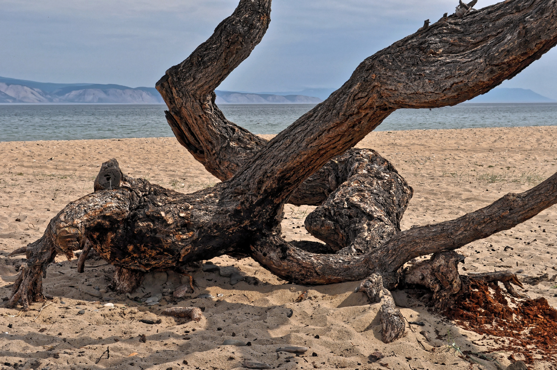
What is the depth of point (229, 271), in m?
4.627
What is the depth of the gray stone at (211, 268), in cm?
458.6
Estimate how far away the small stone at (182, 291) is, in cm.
406.2
